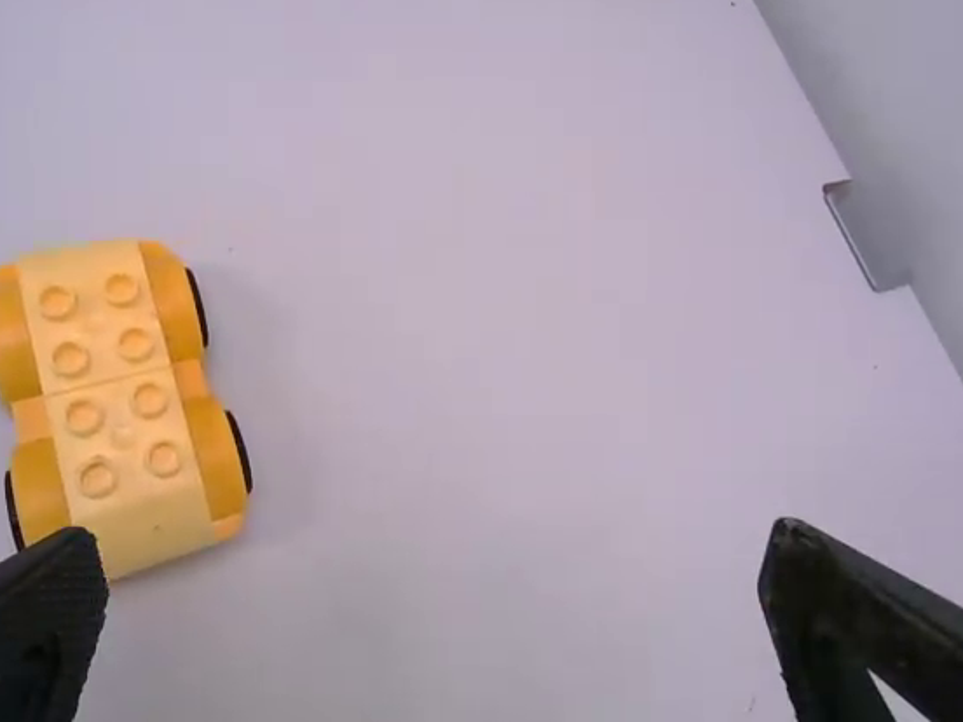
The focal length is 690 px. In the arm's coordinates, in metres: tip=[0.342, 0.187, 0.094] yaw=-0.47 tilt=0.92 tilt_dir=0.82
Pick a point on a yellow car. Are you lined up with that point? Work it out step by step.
Yellow car: at (88, 333)
Spot straight below the gripper: (284, 592)
Error right in the picture ≈ -0.063 m
Error up in the picture ≈ 0.061 m
Picture right, in the arm's axes = (cos(yaw), sin(yaw)) = (cos(-0.47), sin(-0.47)) = (0.892, -0.453)
Picture up, in the arm's axes = (-sin(yaw), cos(yaw)) = (0.453, 0.892)
Move = error right · picture right + error up · picture up = -0.063 · (0.892, -0.453) + 0.061 · (0.453, 0.892) = (-0.029, 0.083) m
Goal = tip + move = (0.342, 0.187) + (-0.029, 0.083) = (0.313, 0.270) m
Length of the move = √((-0.029)² + 0.083²) = 0.088 m
Lined up (within 0.02 m)? 0.088 ≥ 0.02, so no
